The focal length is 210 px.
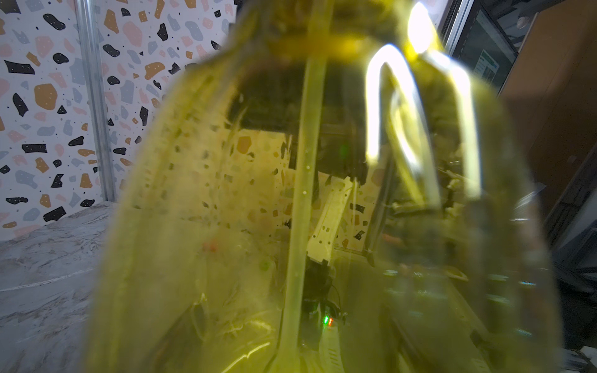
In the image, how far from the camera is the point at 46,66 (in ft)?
1.816

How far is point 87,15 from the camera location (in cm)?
60.1

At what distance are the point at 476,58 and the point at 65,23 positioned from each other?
1038 millimetres

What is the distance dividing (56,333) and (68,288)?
0.110 meters

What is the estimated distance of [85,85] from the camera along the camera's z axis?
0.647 m

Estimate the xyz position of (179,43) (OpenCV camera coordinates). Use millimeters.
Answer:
(-356, -436, 641)

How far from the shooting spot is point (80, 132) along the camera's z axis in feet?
2.174

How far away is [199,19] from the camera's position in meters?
0.622

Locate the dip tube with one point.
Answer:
(303, 194)

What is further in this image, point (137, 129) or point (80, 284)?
point (137, 129)

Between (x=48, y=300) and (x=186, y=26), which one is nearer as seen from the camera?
(x=48, y=300)

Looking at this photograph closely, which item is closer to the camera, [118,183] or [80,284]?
[80,284]

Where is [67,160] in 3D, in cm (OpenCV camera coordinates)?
(-70.2, -10.1, 64.4)

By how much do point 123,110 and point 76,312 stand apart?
0.585 m

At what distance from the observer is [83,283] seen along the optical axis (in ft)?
1.523

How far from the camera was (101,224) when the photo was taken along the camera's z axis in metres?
0.645

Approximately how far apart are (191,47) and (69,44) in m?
0.323

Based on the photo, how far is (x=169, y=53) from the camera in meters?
0.650
